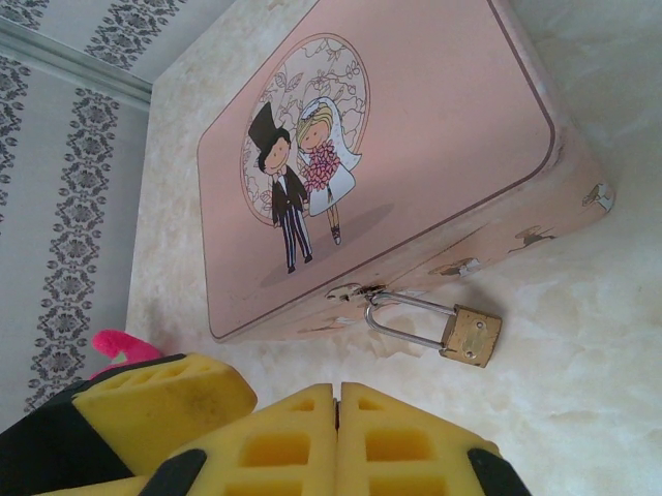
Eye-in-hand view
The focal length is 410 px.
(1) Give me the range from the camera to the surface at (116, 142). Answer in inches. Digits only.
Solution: 28.5
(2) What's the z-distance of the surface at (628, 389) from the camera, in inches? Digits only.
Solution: 7.2
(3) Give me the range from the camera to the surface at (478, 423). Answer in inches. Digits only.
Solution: 9.0
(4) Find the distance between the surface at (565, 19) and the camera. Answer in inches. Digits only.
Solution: 9.0
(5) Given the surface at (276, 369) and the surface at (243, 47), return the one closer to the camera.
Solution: surface at (276, 369)
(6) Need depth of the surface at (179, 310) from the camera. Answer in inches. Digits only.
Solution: 20.2
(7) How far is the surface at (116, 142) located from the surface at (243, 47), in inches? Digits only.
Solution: 14.3
